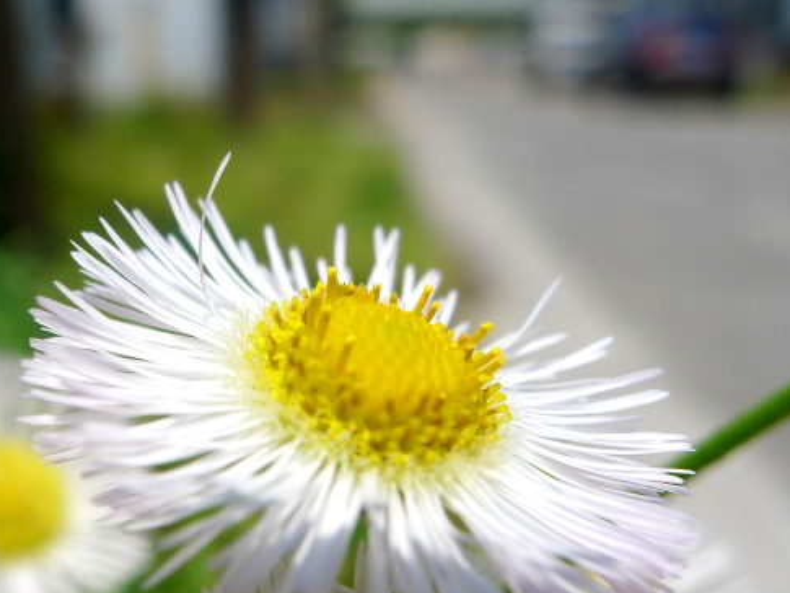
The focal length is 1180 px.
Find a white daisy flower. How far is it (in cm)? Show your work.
Pixel: (352, 426)
Edges: (36, 316), (693, 541)
Apparent size = sqrt((693 - 36)^2 + (541 - 316)^2) = 694 px
True size: about 2.1 cm
Distance from the camera = focal length * true size / apparent size = 1180 * 2.1 / 694 = 3.6 cm
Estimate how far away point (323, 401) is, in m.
0.037
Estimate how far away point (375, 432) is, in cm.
3.6
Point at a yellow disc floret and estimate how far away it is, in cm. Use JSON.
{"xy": [378, 375], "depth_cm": 3.7}
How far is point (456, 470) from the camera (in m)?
0.036
